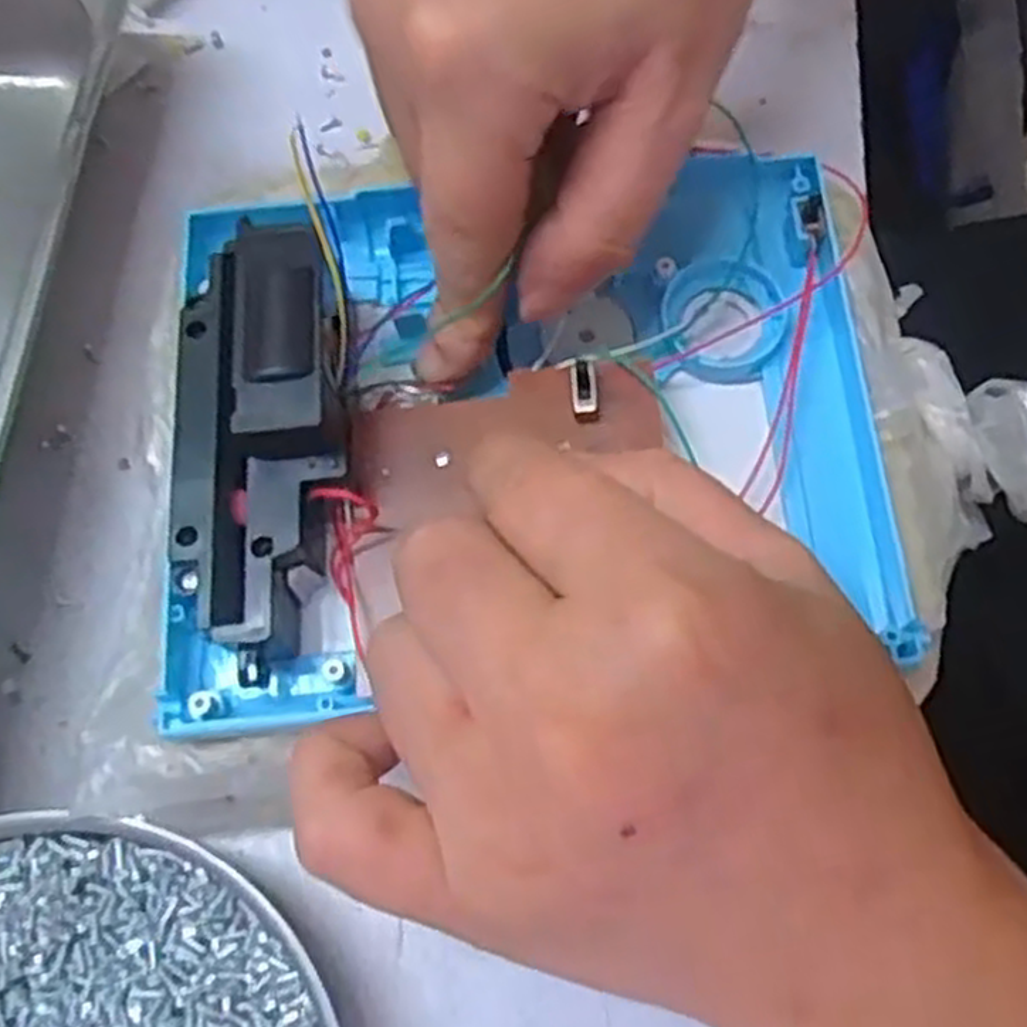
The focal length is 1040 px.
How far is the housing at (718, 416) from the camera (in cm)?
24.0
